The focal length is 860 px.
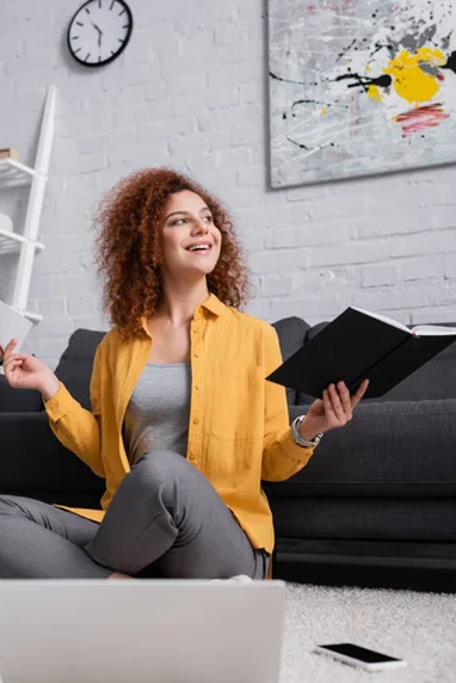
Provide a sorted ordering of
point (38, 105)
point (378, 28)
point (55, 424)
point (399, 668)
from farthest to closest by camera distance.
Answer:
point (38, 105), point (378, 28), point (55, 424), point (399, 668)

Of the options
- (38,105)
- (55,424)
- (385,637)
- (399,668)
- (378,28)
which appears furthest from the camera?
(38,105)

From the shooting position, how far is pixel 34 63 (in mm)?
3858

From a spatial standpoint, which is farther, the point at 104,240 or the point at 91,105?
the point at 91,105

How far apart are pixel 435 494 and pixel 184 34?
2.38 metres

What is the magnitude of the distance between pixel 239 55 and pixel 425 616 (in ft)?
8.19

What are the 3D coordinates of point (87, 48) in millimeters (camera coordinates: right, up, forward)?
(-615, 1286, 3744)

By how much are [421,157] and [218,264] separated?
4.49 ft

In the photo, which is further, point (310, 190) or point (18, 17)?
point (18, 17)

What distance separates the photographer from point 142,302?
1.88 meters

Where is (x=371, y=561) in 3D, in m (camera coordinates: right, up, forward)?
(0.38, -0.58, 2.30)

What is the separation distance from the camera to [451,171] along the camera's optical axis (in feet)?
10.0

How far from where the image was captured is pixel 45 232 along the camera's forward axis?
374 centimetres

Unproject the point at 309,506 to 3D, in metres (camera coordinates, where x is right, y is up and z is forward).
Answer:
(0.19, -0.40, 2.07)

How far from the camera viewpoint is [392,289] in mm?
3089

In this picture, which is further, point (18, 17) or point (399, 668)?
point (18, 17)

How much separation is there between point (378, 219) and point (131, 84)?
1266 millimetres

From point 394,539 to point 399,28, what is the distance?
6.45 ft

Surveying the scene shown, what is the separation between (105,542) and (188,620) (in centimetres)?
70

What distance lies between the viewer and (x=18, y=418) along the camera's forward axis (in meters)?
2.41

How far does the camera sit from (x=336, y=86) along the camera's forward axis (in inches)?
127

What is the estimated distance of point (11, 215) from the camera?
3.81 metres

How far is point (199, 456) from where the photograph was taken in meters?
1.69
